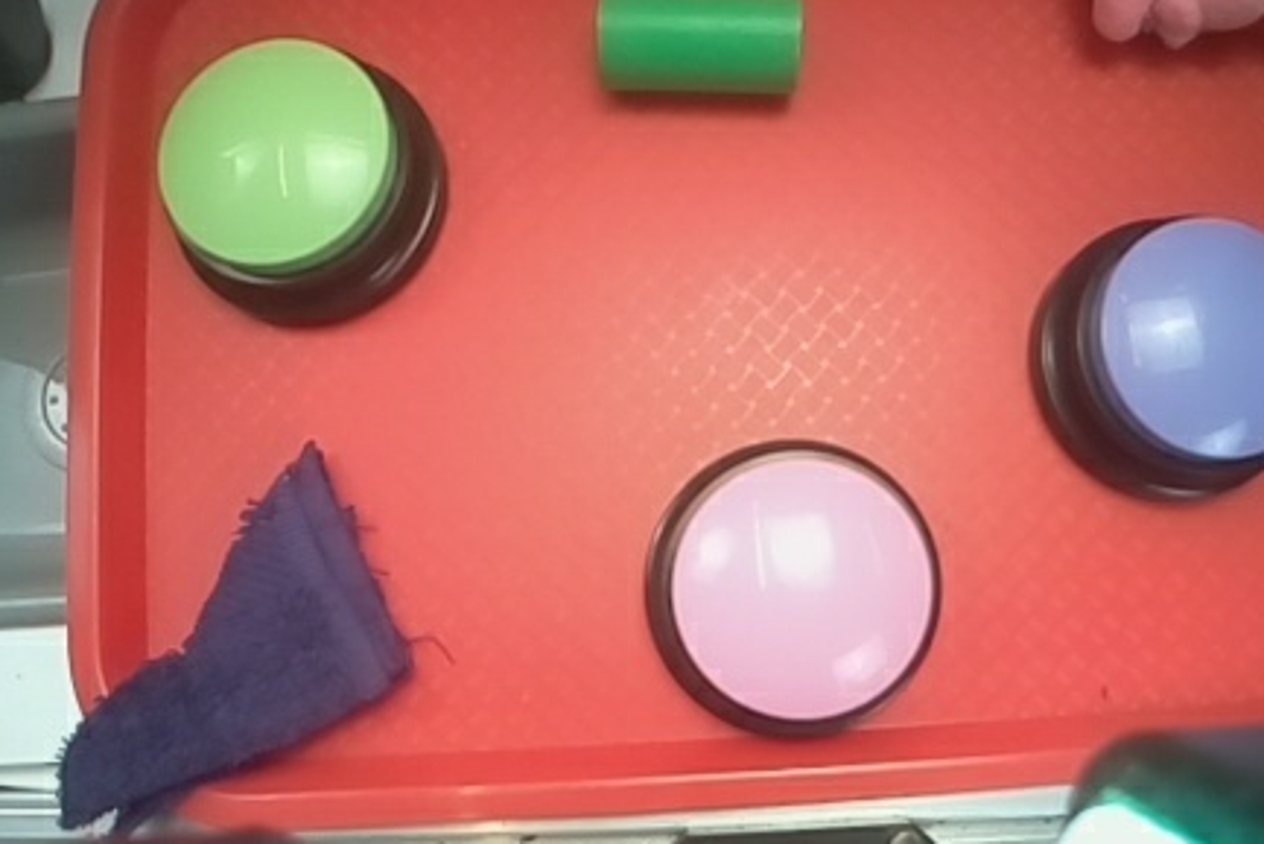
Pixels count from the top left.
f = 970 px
To decrease the gap between the purple-blue button seen at (x=1192, y=351) and the green button seen at (x=287, y=170) by moving only the purple-blue button seen at (x=1192, y=351), do I sweep it left or right in the image?
a: right
b: left
Answer:
b
A card covers exactly one half of the image, right or left. Which half must it be if the purple-blue button seen at (x=1192, y=351) is hidden?
a: left
b: right
Answer:
b
If the image were mistakenly rotated 180 degrees, which side of centre would the dark blue cloth seen at (x=246, y=643) land on, left or right?
a: left
b: right
Answer:
b
